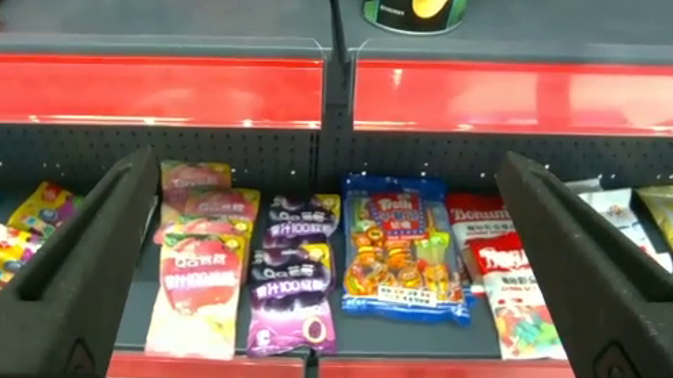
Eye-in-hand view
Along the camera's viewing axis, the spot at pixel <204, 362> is 54.0 cm out.
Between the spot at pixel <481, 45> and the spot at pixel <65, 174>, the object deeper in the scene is the spot at pixel <65, 174>.
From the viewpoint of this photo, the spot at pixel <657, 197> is 76.7 cm away.
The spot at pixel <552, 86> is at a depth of 26.1 cm.
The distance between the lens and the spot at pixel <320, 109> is 25.6 cm.
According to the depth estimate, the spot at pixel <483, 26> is 28.8 cm from the camera.
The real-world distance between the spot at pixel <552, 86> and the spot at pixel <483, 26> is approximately 5.9 cm.
